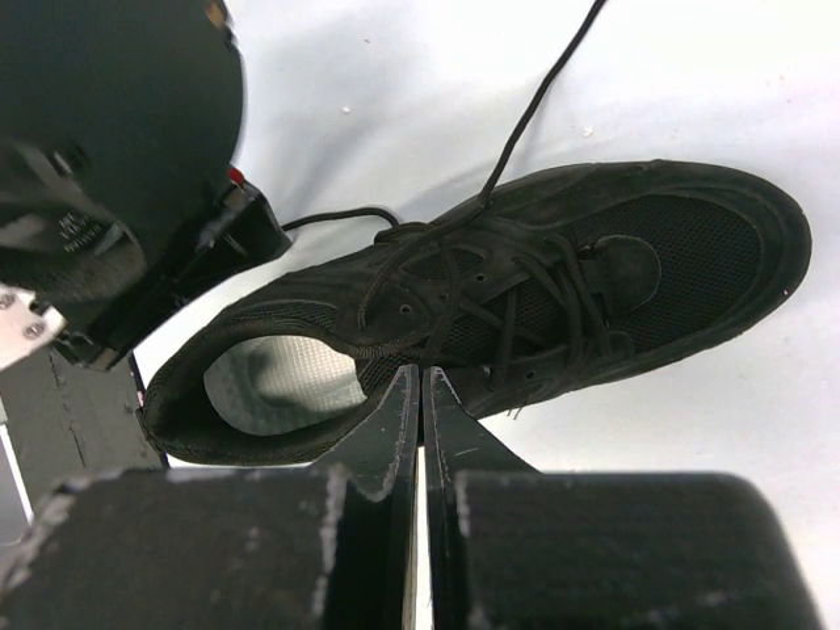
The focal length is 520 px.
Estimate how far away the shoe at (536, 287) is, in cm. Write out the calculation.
Real size ~ 25.4 cm
Edges: (148, 396), (801, 214)
Size in the image = sqrt((801 - 148)**2 + (396 - 214)**2) = 678 px
Distance = focal length * real size / size in the image = 520 * 25.4 / 678 = 19.5 cm
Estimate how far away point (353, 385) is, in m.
0.247
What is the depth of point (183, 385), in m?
0.200
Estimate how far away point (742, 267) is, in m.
0.187
